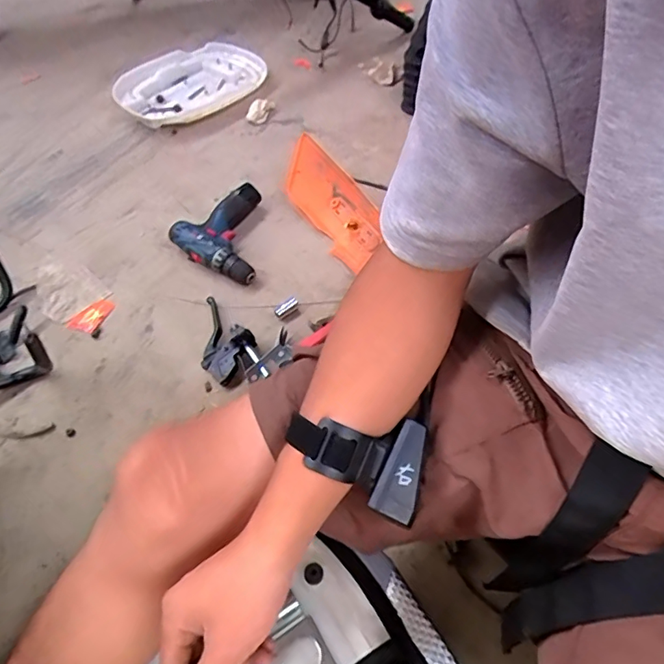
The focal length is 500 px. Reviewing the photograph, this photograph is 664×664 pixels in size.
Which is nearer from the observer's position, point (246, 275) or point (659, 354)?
point (659, 354)

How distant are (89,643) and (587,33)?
0.513 metres

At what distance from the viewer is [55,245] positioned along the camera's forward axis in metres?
0.964

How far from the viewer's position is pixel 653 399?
0.247m

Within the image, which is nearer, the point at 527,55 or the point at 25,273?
the point at 527,55

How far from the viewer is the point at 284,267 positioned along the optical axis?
2.933 feet

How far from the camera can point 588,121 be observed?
0.236 meters

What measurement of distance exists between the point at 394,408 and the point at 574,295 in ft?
0.479

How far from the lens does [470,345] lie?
37.9 centimetres

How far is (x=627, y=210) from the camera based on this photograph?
20.5cm

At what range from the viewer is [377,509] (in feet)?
1.089

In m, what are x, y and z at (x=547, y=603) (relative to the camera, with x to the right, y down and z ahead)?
(0.166, 0.210, 0.382)

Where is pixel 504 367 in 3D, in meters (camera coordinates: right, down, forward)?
(0.126, 0.026, 0.361)

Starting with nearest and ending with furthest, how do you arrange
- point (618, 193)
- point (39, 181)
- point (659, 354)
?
point (618, 193), point (659, 354), point (39, 181)

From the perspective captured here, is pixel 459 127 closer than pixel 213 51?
Yes

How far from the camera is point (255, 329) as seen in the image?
801mm

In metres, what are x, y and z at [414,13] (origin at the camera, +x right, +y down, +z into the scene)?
(0.228, -0.884, 1.376)

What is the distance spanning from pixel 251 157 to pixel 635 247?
97.8cm

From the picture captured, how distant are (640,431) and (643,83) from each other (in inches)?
6.25

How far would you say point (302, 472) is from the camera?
333 millimetres

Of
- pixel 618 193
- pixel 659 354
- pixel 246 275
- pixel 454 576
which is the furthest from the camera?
pixel 246 275

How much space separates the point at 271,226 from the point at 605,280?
79.1 centimetres

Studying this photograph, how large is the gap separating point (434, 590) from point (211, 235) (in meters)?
0.664
